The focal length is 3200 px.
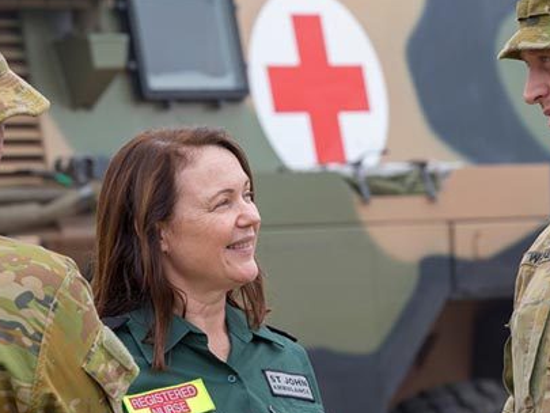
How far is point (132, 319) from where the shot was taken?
5434 mm

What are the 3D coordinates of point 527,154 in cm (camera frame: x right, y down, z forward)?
(105, -22, 1335)

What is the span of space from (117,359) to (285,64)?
7.92 metres

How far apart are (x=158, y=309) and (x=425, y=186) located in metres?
6.15

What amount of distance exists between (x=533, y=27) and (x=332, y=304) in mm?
5770

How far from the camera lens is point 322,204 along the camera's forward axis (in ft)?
35.9

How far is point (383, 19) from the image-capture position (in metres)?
13.1

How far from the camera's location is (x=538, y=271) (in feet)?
18.1

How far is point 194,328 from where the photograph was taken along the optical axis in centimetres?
544

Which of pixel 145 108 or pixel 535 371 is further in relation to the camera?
pixel 145 108

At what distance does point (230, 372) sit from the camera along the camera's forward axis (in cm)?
544

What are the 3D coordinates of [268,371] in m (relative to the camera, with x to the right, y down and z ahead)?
(-0.01, 0.29, 5.54)

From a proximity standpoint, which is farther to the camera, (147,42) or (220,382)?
(147,42)

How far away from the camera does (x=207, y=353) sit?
5427 mm

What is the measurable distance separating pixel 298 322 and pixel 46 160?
3.73 ft

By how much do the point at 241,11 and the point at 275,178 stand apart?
6.30 feet

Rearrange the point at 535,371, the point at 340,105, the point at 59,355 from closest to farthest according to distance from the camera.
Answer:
the point at 59,355 → the point at 535,371 → the point at 340,105

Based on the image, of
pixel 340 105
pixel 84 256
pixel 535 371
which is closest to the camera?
pixel 535 371

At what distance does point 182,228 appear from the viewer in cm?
553

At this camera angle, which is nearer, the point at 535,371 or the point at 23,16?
the point at 535,371

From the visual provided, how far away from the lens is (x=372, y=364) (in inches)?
443

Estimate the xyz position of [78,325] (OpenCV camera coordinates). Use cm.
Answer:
(-28, 17, 453)

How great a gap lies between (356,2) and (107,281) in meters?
7.55
